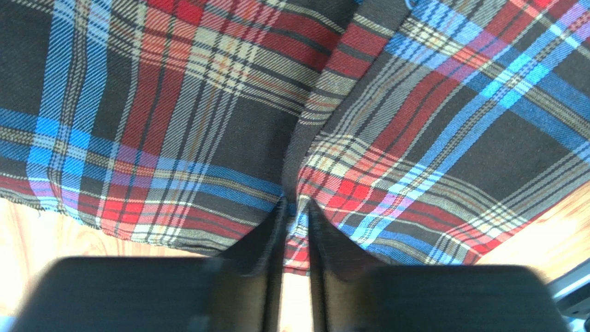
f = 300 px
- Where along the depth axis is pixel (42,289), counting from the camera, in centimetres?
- Approx. 3.1 cm.
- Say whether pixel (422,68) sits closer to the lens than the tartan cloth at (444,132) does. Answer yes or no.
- Yes.
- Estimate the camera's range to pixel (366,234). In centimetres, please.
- Approx. 19.2 cm.
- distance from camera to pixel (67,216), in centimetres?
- Approx. 16.6 cm.
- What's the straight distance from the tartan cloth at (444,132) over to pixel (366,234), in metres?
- Approx. 0.080 m.
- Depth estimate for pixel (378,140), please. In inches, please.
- Approx. 5.8 in.
